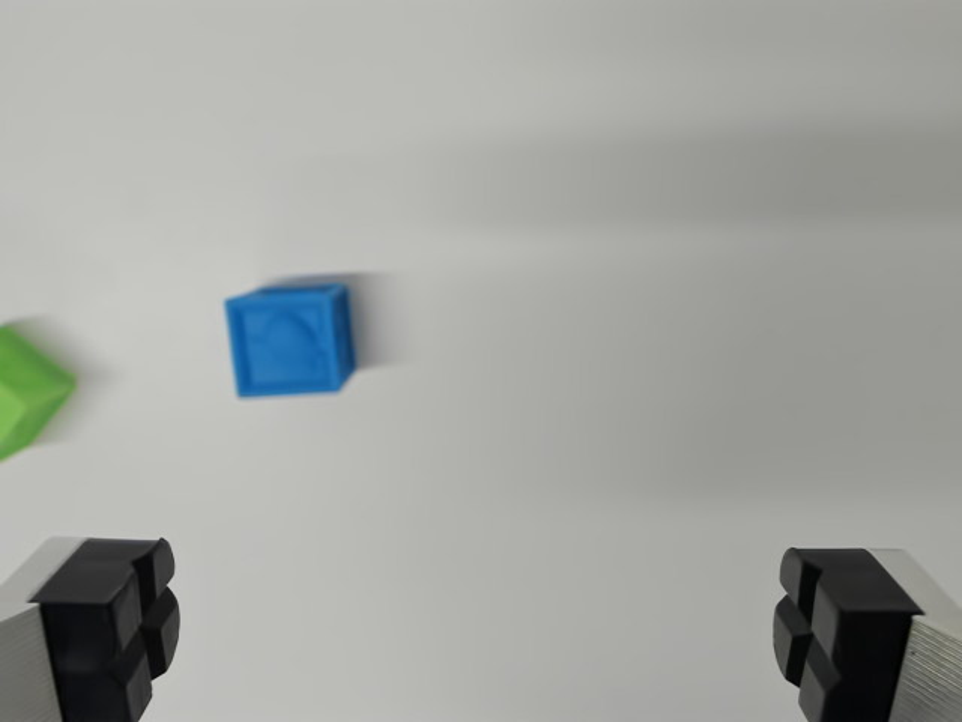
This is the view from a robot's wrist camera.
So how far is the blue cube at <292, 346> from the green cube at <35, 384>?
Roughly 150 mm.

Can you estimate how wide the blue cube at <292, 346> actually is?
Roughly 63 mm.

